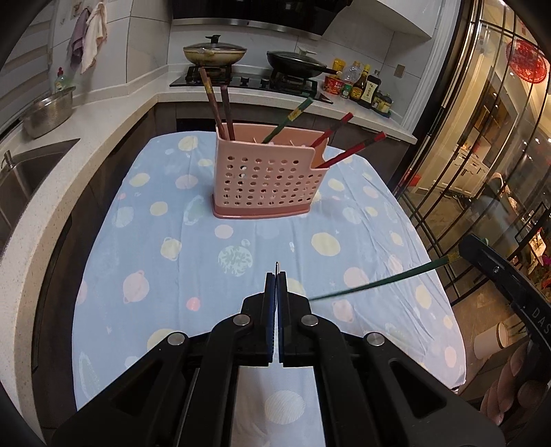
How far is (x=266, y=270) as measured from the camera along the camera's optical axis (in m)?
0.305

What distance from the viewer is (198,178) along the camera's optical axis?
1.315 feet

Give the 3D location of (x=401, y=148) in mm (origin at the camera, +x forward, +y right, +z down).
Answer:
(1010, 721, -430)

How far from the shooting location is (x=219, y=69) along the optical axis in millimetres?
834

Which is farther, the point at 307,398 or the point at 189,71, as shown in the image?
the point at 189,71

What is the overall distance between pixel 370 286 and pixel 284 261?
0.488 feet

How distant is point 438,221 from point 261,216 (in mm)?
2573

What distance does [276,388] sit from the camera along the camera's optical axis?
0.640 feet

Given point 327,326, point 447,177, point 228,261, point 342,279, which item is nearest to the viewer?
point 327,326

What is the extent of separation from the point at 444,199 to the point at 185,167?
3.446 metres

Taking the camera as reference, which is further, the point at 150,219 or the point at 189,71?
the point at 189,71

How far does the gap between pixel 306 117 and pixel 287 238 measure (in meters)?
0.686

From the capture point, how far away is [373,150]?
1.005 metres

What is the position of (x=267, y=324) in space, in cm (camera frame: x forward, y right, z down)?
(8.0, -0.4, 4.2)

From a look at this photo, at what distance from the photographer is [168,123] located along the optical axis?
73.4 cm

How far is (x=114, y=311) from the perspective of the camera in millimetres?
201

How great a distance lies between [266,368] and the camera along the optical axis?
8.30 inches
